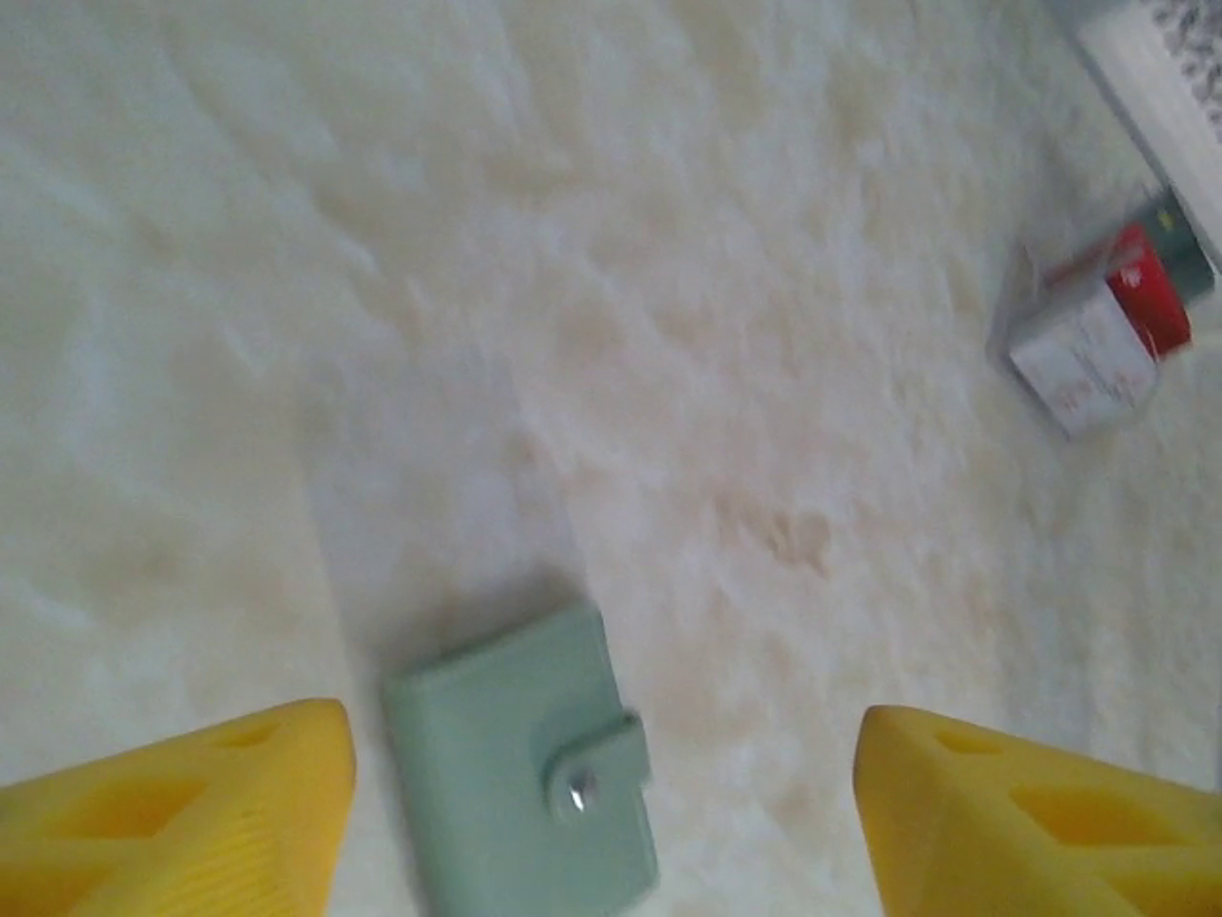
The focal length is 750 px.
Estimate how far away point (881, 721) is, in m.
0.086
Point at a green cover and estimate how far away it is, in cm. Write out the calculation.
Position in the image: (503, 725)
Endpoints: (407, 797), (643, 750)
Size in the image = sqrt((643 - 407)^2 + (797 - 750)^2) = 241 px
True size ≈ 7.8 cm
Depth = focal length * true size / size in the image = 750 * 7.8 / 241 = 24.3 cm
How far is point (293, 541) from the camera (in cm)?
21.1
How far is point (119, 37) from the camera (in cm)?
19.2
